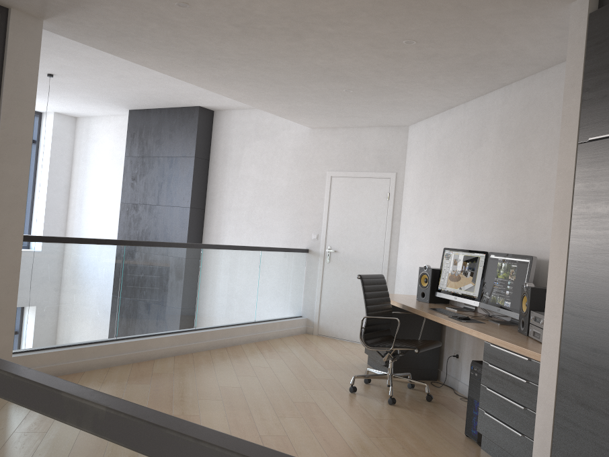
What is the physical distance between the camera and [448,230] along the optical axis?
19.3ft

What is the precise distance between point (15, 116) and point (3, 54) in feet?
1.42

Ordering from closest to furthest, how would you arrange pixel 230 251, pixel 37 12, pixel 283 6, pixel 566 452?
pixel 566 452, pixel 283 6, pixel 37 12, pixel 230 251

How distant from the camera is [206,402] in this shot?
438 cm

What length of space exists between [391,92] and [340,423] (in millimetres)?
3082

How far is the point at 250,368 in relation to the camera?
555 centimetres

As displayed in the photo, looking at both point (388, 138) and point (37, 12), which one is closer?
point (37, 12)

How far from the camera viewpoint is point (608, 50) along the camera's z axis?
2967mm

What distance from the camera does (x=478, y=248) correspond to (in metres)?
5.26

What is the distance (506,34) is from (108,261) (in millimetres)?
3638

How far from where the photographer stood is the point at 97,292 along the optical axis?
5115 mm

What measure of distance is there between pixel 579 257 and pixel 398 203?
418 cm

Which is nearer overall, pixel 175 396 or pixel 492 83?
pixel 175 396

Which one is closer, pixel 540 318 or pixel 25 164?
pixel 540 318

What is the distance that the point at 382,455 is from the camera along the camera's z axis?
360 cm

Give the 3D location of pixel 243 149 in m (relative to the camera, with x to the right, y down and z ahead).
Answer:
(-0.87, -1.13, 8.54)

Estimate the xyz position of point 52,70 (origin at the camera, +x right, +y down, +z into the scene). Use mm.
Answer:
(-3052, -1919, 7247)

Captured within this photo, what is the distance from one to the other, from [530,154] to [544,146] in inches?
7.2

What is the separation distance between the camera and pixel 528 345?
3579mm

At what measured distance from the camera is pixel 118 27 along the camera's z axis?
444cm

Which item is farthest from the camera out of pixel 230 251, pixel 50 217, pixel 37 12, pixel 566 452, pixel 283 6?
pixel 50 217

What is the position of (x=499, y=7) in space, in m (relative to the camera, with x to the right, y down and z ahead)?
(1.13, -1.28, 3.44)

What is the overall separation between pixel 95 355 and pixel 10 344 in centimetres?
78
